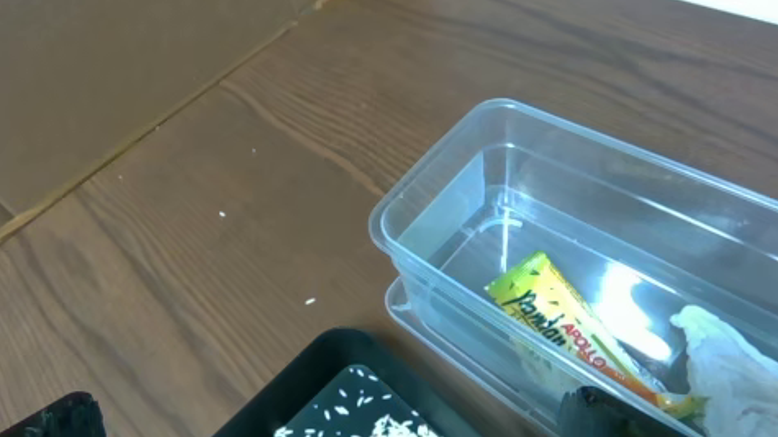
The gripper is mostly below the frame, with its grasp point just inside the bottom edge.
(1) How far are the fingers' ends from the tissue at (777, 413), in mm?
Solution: ~291 millimetres
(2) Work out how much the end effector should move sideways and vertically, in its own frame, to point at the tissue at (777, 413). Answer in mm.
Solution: 228 millimetres right and 128 millimetres down
